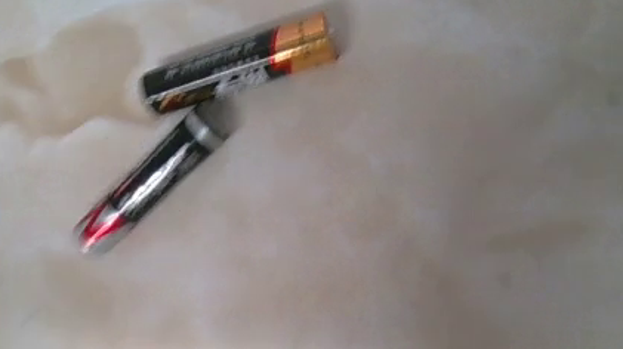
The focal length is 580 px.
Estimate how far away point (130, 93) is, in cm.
13.9
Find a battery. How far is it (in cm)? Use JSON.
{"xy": [286, 49], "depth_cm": 11.8}
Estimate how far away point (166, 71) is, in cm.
12.7
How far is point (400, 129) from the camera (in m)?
0.125
